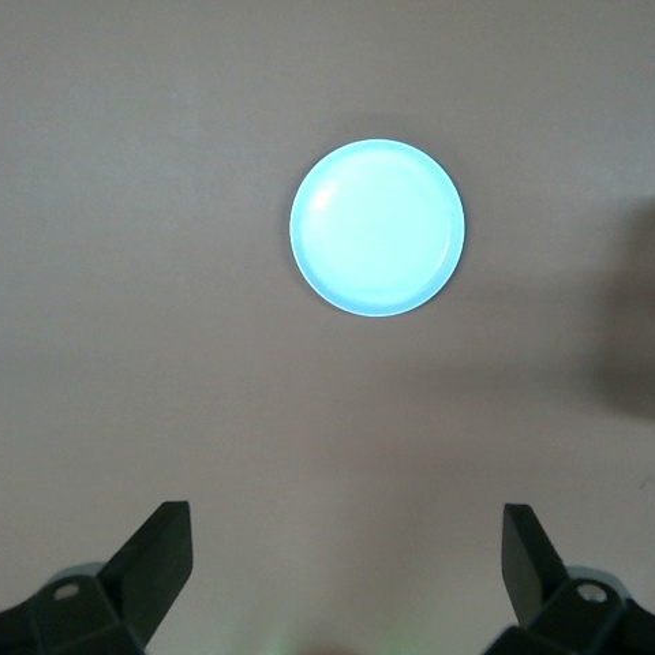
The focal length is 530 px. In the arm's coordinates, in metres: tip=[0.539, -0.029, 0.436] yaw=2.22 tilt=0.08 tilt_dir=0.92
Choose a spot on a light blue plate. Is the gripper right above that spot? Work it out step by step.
Light blue plate: pixel (377, 214)
Going straight down, the gripper lands at: (362, 324)
Gap right in the image ≈ 0.020 m
Gap up in the image ≈ 0.120 m
Image right, in the arm's axes = (cos(yaw), sin(yaw)) = (cos(2.22), sin(2.22)) = (-0.605, 0.797)
Image up, in the arm's axes = (-sin(yaw), cos(yaw)) = (-0.797, -0.605)
Move = gap right × image right + gap up × image up = 0.020 × (-0.605, 0.797) + 0.120 × (-0.797, -0.605) = (-0.108, -0.057) m
Goal = tip + move = (0.539, -0.029) + (-0.108, -0.057) = (0.431, -0.086) m
Length of the move = √((-0.108)² + (-0.057)²) = 0.122 m
Lined up (within 0.02 m)? 0.122 ≥ 0.02, so no
